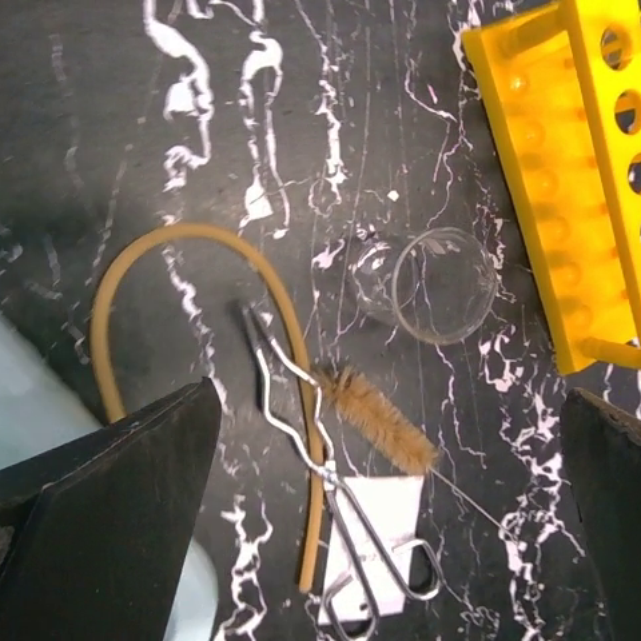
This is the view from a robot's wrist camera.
Operator: On which side of the amber rubber tube, right or left as the camera sees it, should a brace go so it doesn't tip when the gripper pushes it sideways?
[1] right [2] left
Robot: [2]
Operator: Counting pixel columns from the left edge, does the amber rubber tube come before the middle column?
[1] no [2] yes
Robot: [2]
